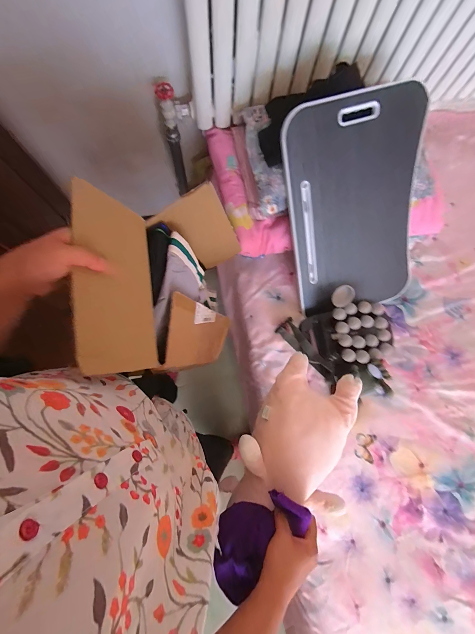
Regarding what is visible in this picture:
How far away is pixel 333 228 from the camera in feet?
2.504

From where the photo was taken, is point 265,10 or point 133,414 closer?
point 133,414

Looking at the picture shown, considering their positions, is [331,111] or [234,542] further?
[331,111]

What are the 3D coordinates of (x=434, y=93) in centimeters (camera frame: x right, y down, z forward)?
(69.7, -79.0, 89.2)

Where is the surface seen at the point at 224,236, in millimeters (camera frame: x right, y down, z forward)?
(-31, -192, 606)

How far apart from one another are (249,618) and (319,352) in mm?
585

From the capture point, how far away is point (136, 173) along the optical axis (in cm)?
107.3

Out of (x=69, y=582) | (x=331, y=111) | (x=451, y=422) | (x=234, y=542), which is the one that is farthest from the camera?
(x=451, y=422)

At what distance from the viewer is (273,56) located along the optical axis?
694mm

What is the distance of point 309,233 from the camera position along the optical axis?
0.735m

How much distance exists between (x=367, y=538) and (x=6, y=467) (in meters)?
0.936

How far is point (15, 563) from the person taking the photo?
13.7 centimetres

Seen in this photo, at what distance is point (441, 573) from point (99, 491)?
3.393ft

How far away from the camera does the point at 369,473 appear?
75.4cm

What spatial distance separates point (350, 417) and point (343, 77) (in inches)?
31.24

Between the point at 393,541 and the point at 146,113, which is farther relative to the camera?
the point at 146,113

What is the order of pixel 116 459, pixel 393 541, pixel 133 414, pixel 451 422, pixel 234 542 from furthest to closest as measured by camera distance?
pixel 451 422 > pixel 393 541 > pixel 234 542 > pixel 133 414 > pixel 116 459

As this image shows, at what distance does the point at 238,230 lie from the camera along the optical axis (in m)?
0.720

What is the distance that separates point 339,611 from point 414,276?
1.022 metres

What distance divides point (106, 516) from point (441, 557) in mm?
1048

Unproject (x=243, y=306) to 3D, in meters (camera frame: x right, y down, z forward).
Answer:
(0.019, -0.035, 0.857)

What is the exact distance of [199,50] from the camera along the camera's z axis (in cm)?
66.6

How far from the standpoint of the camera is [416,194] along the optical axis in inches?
29.27
